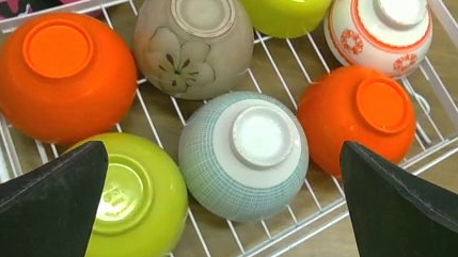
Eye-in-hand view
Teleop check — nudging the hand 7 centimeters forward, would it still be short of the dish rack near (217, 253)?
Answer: no
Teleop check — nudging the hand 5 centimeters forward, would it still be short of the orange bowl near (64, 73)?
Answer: yes
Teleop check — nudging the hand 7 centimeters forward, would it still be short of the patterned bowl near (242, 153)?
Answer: yes
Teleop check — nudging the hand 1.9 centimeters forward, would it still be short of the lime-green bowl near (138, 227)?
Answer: yes
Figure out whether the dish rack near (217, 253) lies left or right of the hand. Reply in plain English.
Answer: Horizontally, the dish rack near (217, 253) is offset from the gripper to the left.
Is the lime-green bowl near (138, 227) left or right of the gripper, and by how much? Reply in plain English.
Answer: Relative to the jaws, the side-to-side position of the lime-green bowl near (138, 227) is 60 millimeters to the left.
